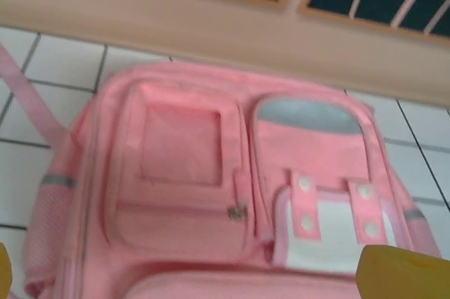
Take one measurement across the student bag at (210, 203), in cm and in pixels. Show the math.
True size ≈ 34.5 cm
Endpoints: (36, 203), (413, 203)
Size in pixels = 413 - 36 = 377 px
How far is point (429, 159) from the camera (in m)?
0.532
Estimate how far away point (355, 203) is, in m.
0.299
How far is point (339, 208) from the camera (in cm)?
29.5
